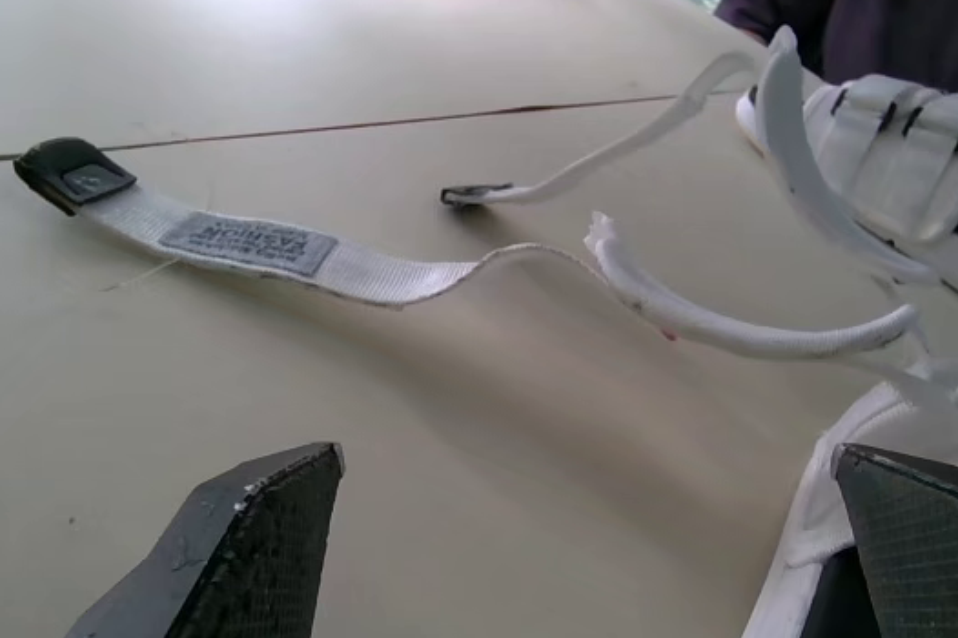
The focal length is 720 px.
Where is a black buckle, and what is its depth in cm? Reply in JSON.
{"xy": [70, 172], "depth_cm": 18.2}
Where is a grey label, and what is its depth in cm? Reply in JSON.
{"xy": [252, 241], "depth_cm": 18.6}
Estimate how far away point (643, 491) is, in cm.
18.2
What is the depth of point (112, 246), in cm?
18.1
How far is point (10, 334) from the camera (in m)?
0.152
